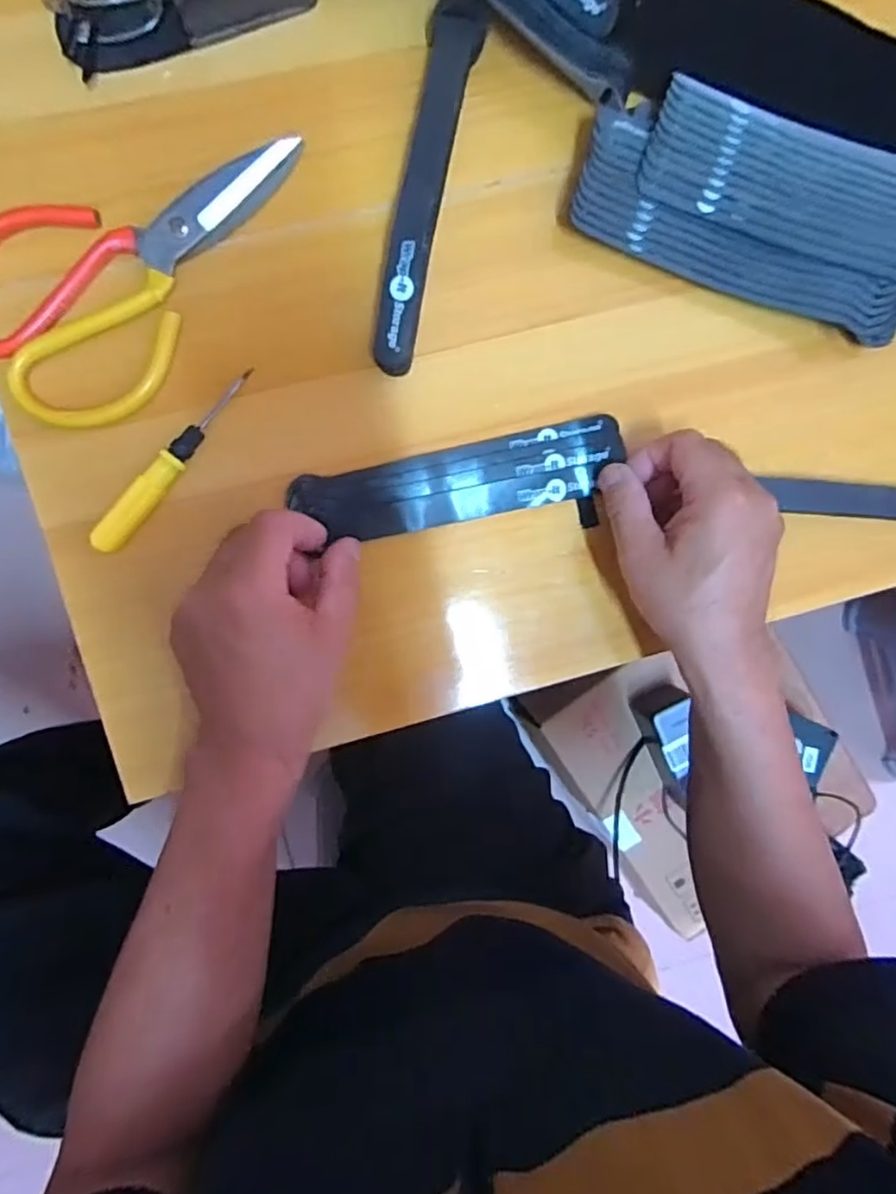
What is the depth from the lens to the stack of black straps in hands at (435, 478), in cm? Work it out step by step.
Edges: (289, 509), (623, 442)
Actual span parallel to the image plane ≈ 20.5 cm
Span in pixels = √((623 − 289)² + (509 − 442)²) = 341 px
Focal length ≈ 640 px
Depth = focal length × actual span ÷ span in pixels = 640 × 20.5 ÷ 341 = 38.5 cm
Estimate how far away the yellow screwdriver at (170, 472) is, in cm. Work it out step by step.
Edges: (250, 369), (97, 550)
Actual span parallel to the image plane ≈ 13.3 cm
Span in pixels = √((250 − 97)² + (550 − 369)²) = 237 px
Depth = focal length × actual span ÷ span in pixels = 640 × 13.3 ÷ 237 = 35.9 cm
